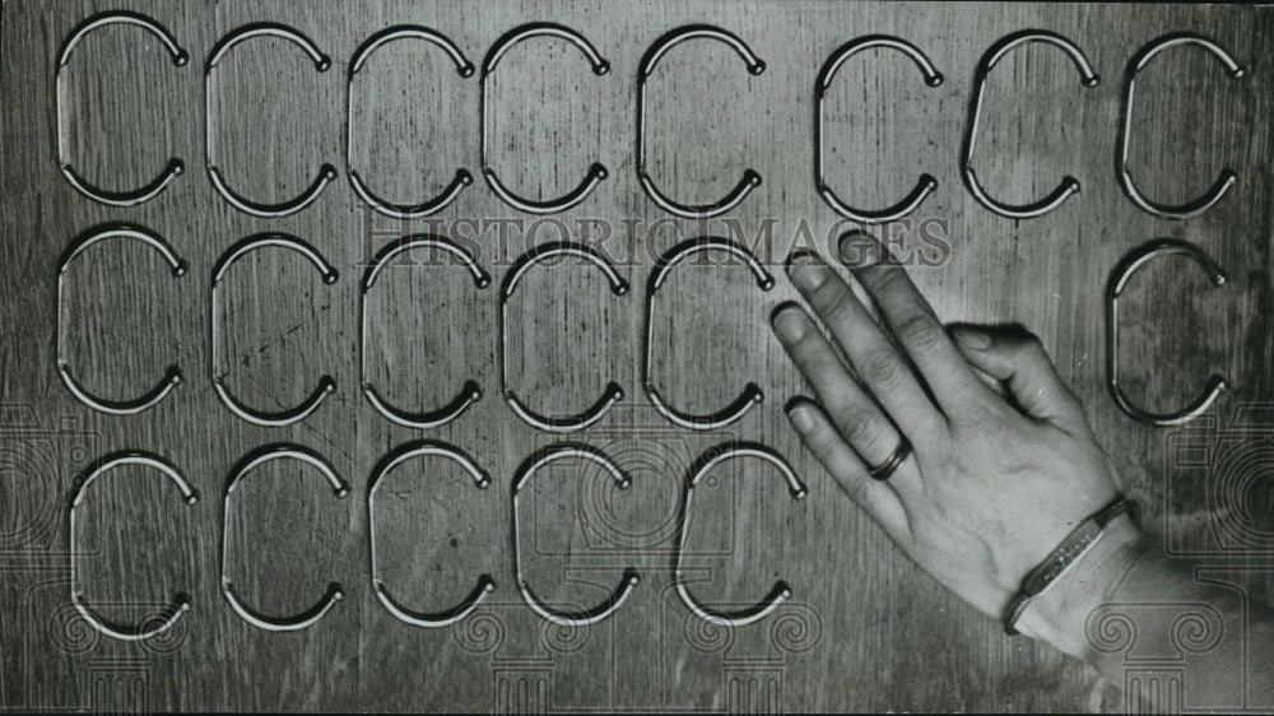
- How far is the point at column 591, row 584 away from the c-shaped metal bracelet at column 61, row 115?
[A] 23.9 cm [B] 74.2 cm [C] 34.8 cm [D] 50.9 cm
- [C]
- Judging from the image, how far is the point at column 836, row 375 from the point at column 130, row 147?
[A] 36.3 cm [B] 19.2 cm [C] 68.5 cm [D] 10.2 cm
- [A]
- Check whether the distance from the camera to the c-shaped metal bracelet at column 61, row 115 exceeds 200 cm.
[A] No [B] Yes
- [A]
